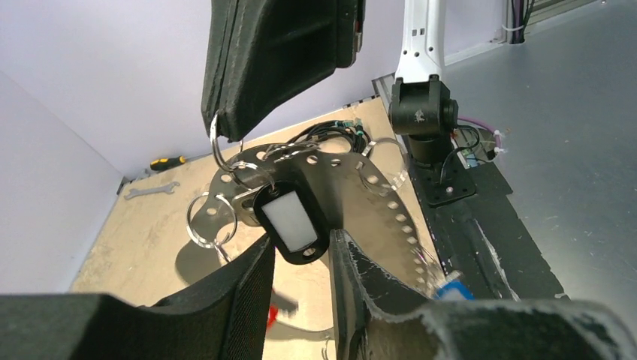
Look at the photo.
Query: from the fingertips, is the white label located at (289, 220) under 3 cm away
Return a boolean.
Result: True
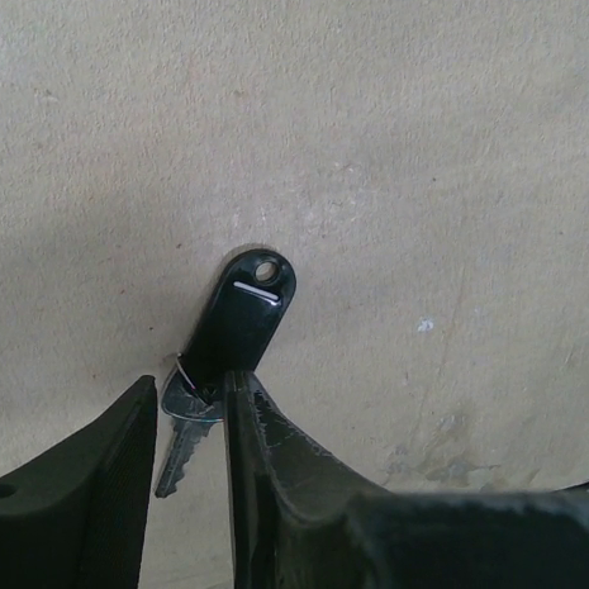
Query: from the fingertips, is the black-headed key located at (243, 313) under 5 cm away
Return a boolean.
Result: True
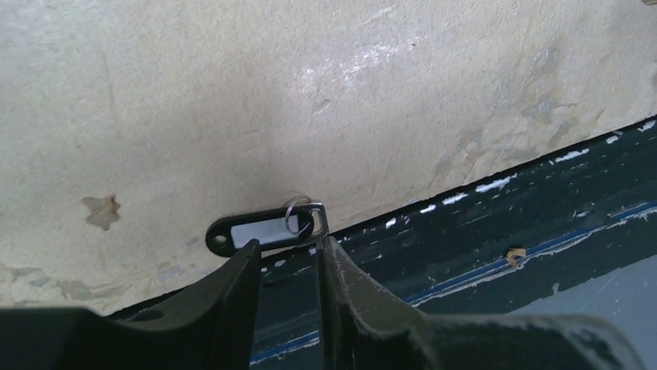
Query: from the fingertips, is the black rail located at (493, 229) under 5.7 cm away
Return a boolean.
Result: False
